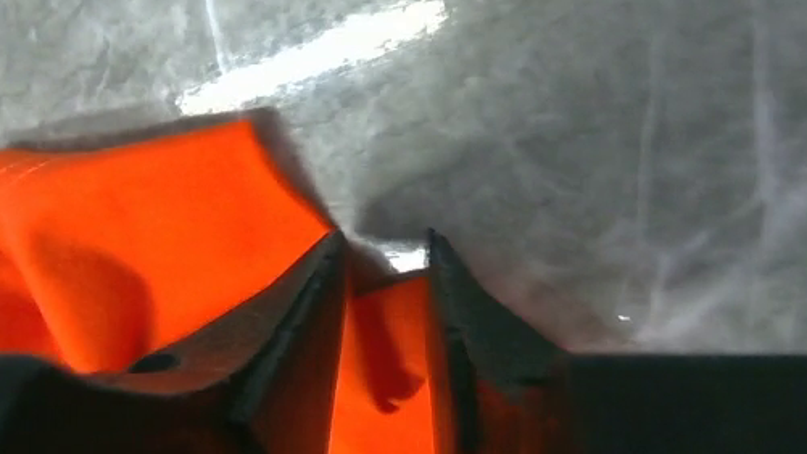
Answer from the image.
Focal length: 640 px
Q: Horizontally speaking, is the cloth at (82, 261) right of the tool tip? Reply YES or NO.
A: NO
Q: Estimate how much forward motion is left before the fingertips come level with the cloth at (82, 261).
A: Looks like 0.7 centimetres.
